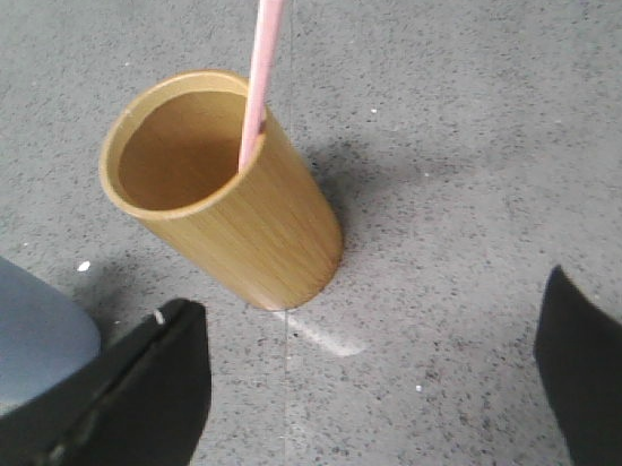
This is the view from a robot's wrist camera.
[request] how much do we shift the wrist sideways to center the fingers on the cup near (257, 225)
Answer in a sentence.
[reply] The side-to-side move that centers the gripper on the cup near (257, 225) is 5.1 centimeters to the left.
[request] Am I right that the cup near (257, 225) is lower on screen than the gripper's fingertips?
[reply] No.
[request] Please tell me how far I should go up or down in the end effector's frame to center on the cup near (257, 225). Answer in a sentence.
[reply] The TCP, moving up or down in the gripper frame to center on the cup near (257, 225), needs to go 4.0 centimeters down.
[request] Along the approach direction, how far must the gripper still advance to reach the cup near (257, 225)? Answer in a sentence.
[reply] The cup near (257, 225) lies ahead of the gripper tips, along the gripper axis, by 13.8 centimeters.
